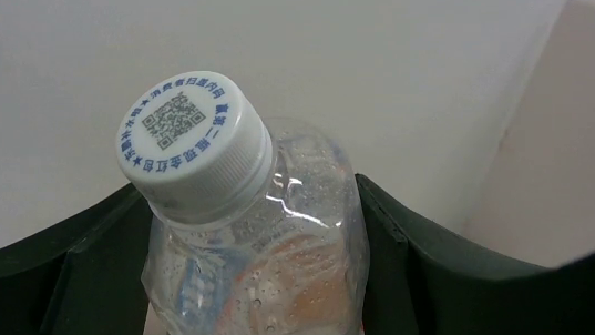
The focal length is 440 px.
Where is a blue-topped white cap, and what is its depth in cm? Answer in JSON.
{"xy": [193, 141], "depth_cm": 9.2}
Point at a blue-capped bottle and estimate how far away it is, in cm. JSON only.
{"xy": [257, 267], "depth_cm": 10.6}
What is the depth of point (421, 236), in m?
0.089
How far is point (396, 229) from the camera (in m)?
0.094
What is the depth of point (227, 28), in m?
0.458
